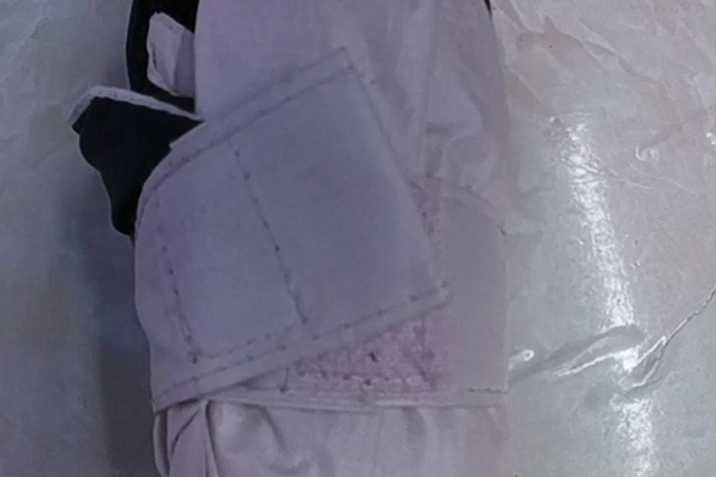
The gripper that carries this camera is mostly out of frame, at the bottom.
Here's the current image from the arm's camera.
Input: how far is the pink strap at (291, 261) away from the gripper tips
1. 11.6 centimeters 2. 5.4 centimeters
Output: 2.
